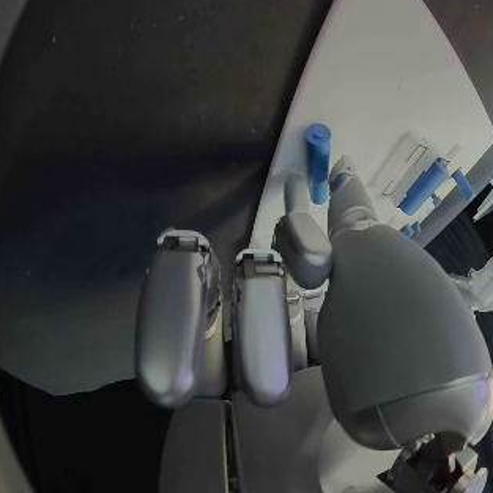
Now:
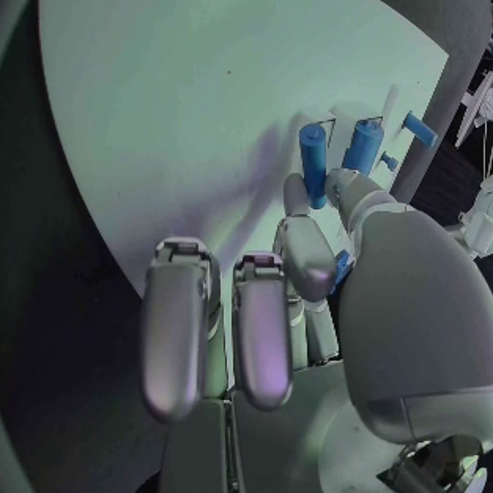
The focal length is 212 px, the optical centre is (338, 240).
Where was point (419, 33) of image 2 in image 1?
[484, 115]
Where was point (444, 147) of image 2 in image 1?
[463, 217]
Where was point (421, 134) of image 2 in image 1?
[462, 186]
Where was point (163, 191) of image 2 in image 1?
[332, 126]
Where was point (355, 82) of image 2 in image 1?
[440, 130]
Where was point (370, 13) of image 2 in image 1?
[465, 91]
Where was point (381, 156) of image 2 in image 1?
[430, 192]
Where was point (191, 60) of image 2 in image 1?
[389, 66]
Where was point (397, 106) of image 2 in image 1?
[453, 159]
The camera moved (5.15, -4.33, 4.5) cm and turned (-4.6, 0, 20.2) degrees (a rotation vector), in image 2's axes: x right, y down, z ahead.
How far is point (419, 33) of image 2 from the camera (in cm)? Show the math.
Same point in image 1: (484, 115)
Lens distortion: too large to triangulate
Depth by eye ≈ 16.0 cm
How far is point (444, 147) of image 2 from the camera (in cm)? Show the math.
Same point in image 1: (463, 217)
Lens distortion: too large to triangulate
Depth by eye ≈ 202.2 cm
